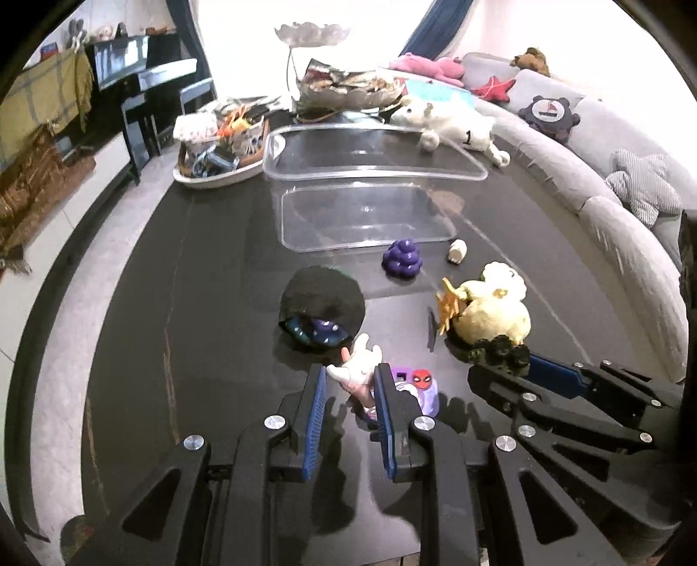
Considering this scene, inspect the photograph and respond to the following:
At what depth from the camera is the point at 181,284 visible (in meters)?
0.255

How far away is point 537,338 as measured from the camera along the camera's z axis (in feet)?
0.816

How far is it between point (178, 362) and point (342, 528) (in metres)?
0.197

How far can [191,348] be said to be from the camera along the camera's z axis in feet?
0.701

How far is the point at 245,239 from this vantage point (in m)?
0.299

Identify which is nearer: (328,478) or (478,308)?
(328,478)

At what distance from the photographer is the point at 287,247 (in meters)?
0.293

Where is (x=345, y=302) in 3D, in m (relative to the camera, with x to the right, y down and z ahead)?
(-0.003, 0.000, 0.192)

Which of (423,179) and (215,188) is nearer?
(423,179)

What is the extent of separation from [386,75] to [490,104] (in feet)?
4.396

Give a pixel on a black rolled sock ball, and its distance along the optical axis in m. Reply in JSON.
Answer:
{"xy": [323, 307], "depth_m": 0.189}

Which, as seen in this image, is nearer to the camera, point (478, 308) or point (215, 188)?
point (478, 308)

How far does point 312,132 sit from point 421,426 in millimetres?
362

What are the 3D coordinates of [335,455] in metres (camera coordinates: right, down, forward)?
(-0.010, 0.115, 0.179)

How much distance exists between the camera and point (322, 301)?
0.189m

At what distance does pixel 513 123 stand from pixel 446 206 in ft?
4.457

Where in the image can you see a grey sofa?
(581, 174)

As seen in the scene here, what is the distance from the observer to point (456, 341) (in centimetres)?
23.6

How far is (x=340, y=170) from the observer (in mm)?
220
